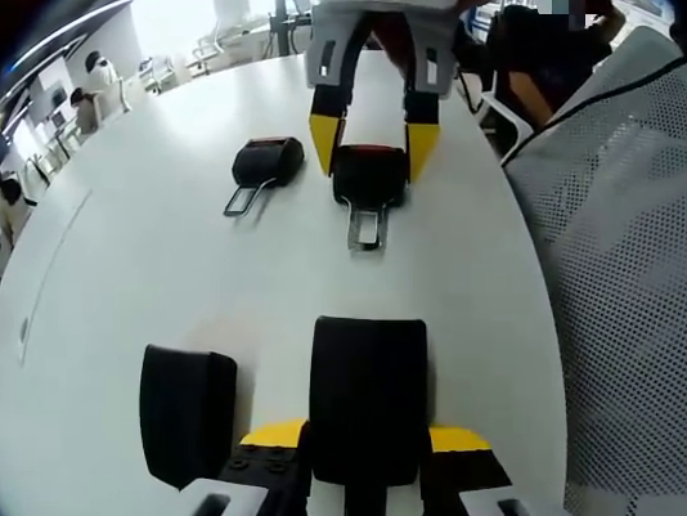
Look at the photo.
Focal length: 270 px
**Question:** Looking at this photo, is the surface at (486, 346) farther from the camera than the surface at (250, 79)? Format: JSON
**Answer:** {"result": false}

**Question:** From this vantage point, how far off is the surface at (481, 176), in inches? Format: JSON
**Answer:** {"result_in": 7.8}

**Question:** Tell me how far into the scene the surface at (546, 294) sits, measured from the camera. Answer in inches. Format: JSON
**Answer:** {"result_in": 5.5}

**Question:** How far do you reckon the surface at (430, 203) is from the surface at (250, 79), in inches? Format: JSON
**Answer:** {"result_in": 15.6}

**Question:** Depth reading at the surface at (404, 241), in inches? Format: JSON
**Answer:** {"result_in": 6.4}

